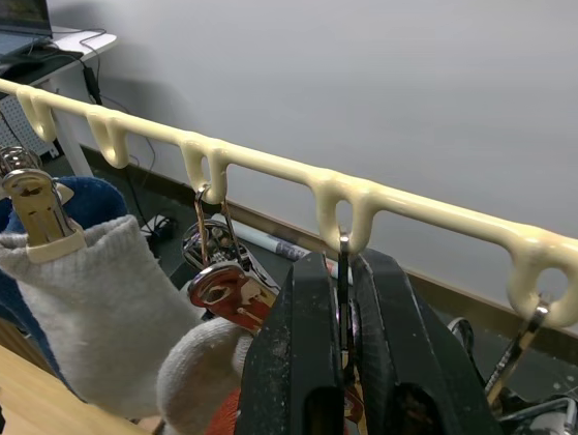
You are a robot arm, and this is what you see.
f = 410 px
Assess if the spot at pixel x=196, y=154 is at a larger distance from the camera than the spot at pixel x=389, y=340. Yes
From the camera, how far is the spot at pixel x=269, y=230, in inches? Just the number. 50.0
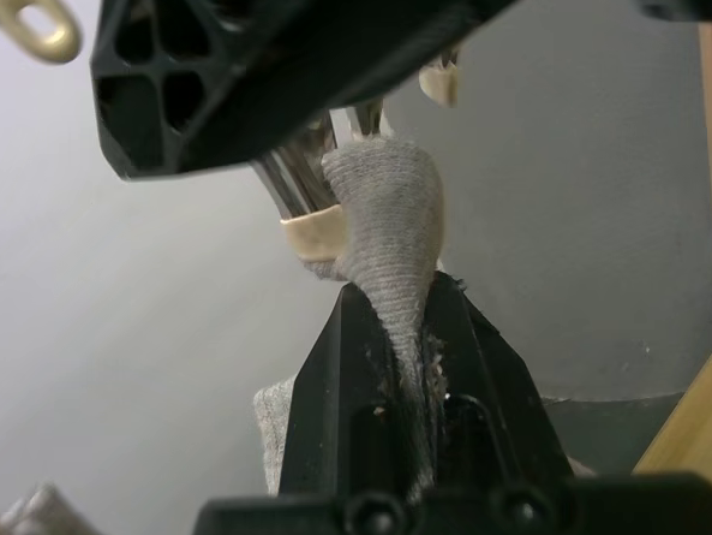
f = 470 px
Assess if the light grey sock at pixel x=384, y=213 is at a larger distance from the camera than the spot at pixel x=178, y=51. Yes
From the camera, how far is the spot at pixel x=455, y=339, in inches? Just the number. 2.8
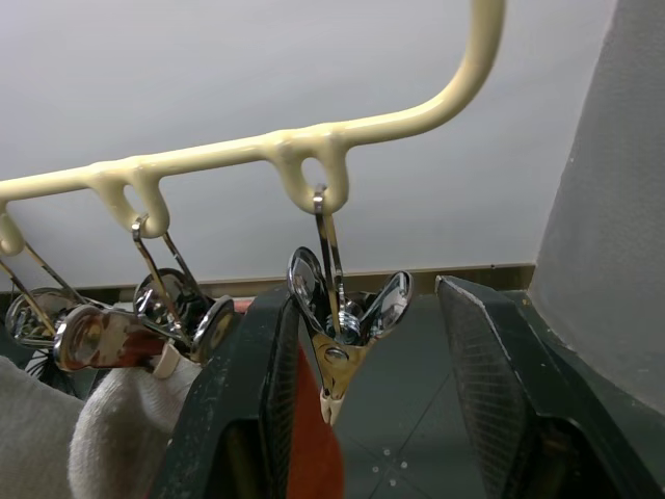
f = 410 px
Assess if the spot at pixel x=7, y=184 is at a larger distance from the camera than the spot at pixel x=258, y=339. Yes
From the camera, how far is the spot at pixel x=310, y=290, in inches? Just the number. 4.0
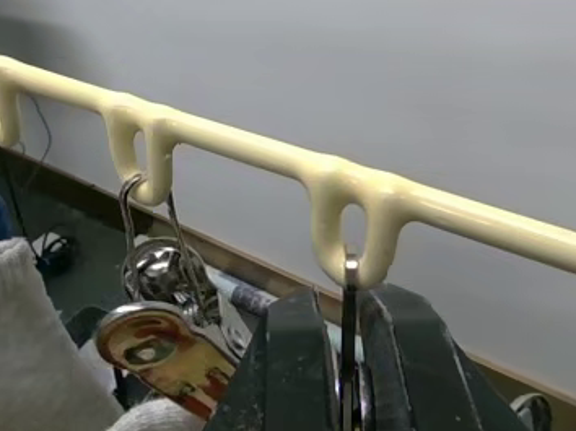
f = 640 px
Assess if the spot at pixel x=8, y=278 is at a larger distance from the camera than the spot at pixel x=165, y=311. Yes
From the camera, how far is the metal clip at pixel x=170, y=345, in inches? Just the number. 4.3
